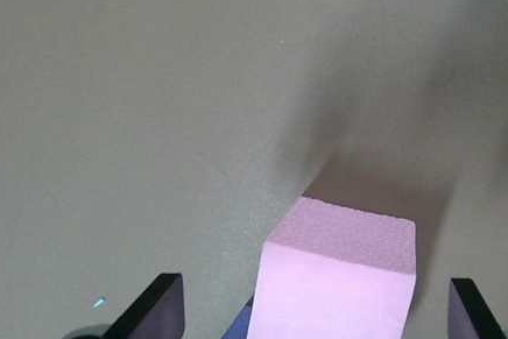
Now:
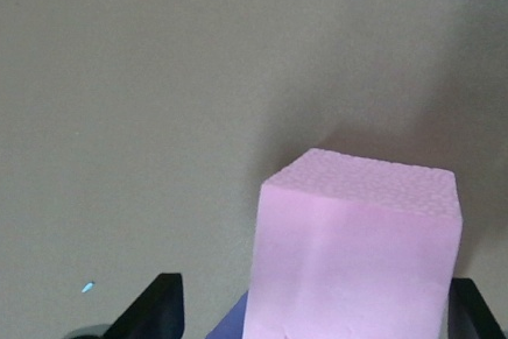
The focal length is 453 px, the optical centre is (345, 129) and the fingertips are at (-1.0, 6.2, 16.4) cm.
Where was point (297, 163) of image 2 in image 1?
[290, 216]
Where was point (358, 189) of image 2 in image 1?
[338, 244]
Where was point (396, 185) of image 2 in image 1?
[368, 239]
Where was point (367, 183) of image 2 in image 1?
[345, 237]
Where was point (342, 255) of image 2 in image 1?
[324, 297]
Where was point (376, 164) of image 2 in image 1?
[353, 214]
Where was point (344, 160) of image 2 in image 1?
[327, 210]
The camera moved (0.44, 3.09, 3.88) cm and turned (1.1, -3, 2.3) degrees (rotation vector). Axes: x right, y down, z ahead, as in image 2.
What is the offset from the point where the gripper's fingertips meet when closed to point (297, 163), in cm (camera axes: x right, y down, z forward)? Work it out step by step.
Same point in image 1: (290, 216)
Lens distortion: small
With the camera's turn undone = (290, 216) rotated by (-1.1, 3, -2.3) degrees = (317, 226)
Disparity in y = 226 − 163 = 63 px
Pixels from centre = 226 − 129 = 97 px
Depth = (focal length × move down − pixels from centre × move ahead) ÷ disparity = (453 × 3.09 − 97 × 3.88) ÷ 63 = (1399.77 − 376.36) ÷ 63 = 1023.41 ÷ 63 = 16.2 cm
Right of the camera = (x − centre x) × depth ÷ focal length = (297 − 345) × 16.2 ÷ 453 = -1.7 cm
Down from the camera = (y − centre y) × depth ÷ focal length = (163 − 129) × 16.2 ÷ 453 = 1.2 cm
From the fingertips = (right, down, depth) − fingertips = (-1.7, 1.2, 16.2) − (-1.0, 6.2, 16.4) = (-0.7, -5.0, -0.2) cm
Between the fingers? no
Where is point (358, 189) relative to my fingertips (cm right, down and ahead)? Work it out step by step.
Same point in image 1: (338, 244)
Lens distortion: small
With the camera's turn undone = (338, 244) rotated by (-1.1, 3, -2.3) degrees = (367, 253)
Disparity in y = 253 − 189 = 64 px
Pixels from centre = 253 − 129 = 124 px
Depth = (focal length × move down − pixels from centre × move ahead) ÷ disparity = (453 × 3.09 − 124 × 3.88) ÷ 64 = (1399.77 − 481.12) ÷ 64 = 918.65 ÷ 64 = 14.4 cm
Right of the camera = (x − centre x) × depth ÷ focal length = (358 − 345) × 14.4 ÷ 453 = 0.4 cm
Down from the camera = (y − centre y) × depth ÷ focal length = (189 − 129) × 14.4 ÷ 453 = 1.9 cm
From the fingertips = (right, down, depth) − fingertips = (0.4, 1.9, 14.4) − (-1.0, 6.2, 16.4) = (1.4, -4.3, -2.0) cm
Between the fingers? no
